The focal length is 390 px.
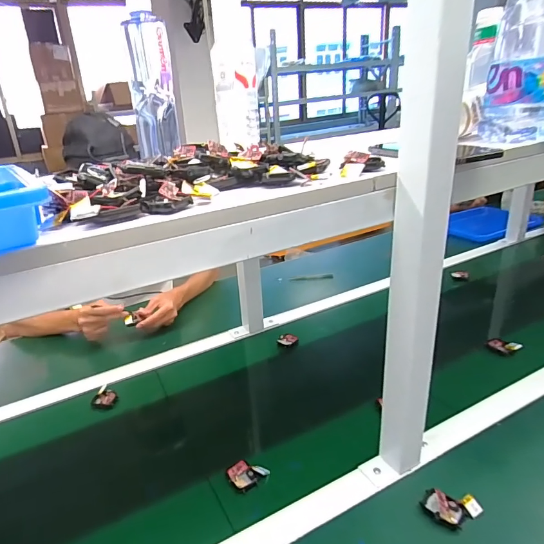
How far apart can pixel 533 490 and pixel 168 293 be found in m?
0.760

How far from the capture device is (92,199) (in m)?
0.330

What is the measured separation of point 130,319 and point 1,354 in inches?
13.14

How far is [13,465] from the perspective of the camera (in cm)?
64.7

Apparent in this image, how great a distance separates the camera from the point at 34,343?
0.912 metres

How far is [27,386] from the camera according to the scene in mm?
835

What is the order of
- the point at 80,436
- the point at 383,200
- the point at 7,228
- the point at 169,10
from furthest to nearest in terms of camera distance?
1. the point at 169,10
2. the point at 80,436
3. the point at 383,200
4. the point at 7,228

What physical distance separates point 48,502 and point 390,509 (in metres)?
0.585

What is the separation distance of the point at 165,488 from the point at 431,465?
2.749 ft

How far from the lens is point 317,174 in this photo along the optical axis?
434 millimetres

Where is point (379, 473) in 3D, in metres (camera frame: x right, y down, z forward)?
(0.143, 0.276, 0.567)

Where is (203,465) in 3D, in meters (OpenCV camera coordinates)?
(-0.204, 0.561, 1.133)

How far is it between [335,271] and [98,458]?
2.525ft

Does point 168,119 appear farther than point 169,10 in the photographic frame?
No

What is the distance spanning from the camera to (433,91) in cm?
38.4

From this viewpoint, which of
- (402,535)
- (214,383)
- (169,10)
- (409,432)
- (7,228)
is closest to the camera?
(7,228)

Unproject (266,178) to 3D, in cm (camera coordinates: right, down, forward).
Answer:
(-0.8, -9.7, 40.2)

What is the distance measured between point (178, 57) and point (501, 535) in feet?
8.582

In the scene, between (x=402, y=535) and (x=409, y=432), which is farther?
(x=409, y=432)

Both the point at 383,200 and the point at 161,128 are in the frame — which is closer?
the point at 383,200

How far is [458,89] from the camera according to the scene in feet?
1.271

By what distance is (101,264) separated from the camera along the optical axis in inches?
12.26

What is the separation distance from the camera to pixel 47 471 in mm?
674
